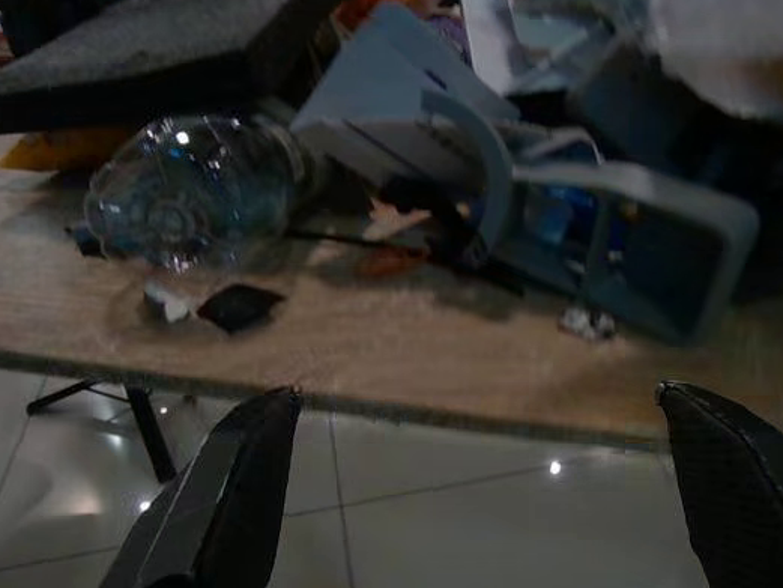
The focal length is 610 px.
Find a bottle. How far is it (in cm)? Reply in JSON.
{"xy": [200, 188], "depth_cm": 21.6}
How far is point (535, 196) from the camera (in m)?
0.215
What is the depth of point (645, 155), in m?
0.227
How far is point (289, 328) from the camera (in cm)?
20.9
